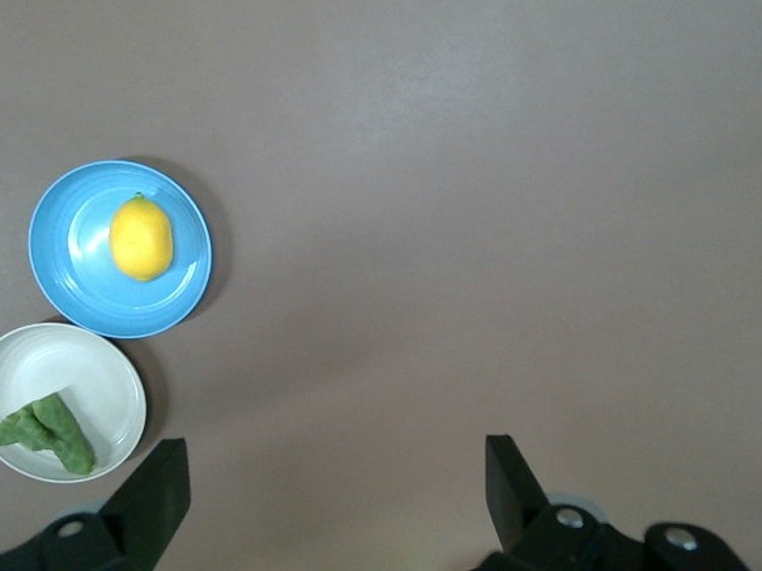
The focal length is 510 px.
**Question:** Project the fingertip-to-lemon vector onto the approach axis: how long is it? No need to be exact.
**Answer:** 36 centimeters

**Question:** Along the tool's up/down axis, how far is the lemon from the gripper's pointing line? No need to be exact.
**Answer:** 4 centimeters up

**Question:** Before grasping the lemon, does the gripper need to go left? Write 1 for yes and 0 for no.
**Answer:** 1

